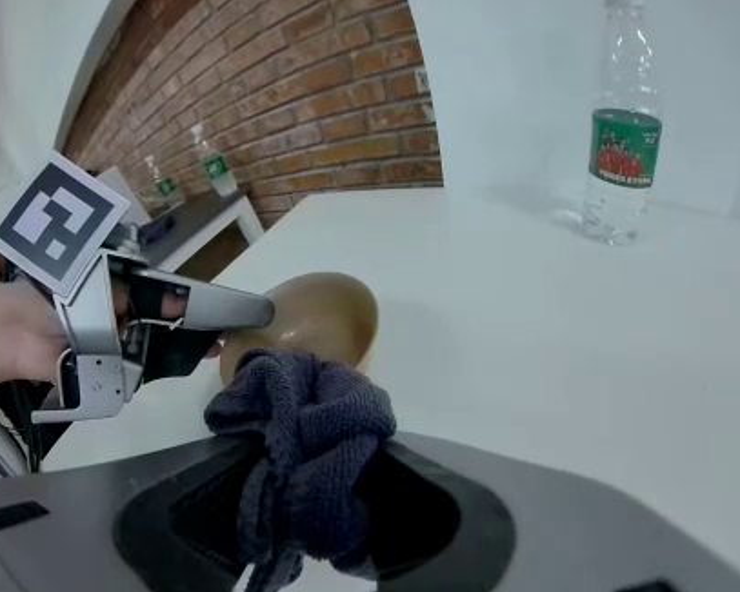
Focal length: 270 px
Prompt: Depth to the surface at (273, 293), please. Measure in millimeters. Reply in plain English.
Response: The depth is 205 mm.

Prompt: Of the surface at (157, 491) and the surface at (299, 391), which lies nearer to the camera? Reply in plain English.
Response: Closer: the surface at (157, 491)

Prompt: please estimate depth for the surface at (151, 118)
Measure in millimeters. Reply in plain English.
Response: Roughly 682 mm.

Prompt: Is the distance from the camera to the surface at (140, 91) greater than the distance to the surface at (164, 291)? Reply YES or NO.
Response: YES

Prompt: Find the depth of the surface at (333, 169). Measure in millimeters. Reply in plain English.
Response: Depth: 641 mm.

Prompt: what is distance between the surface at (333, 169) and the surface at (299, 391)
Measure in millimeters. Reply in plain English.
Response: Somewhere around 652 mm.

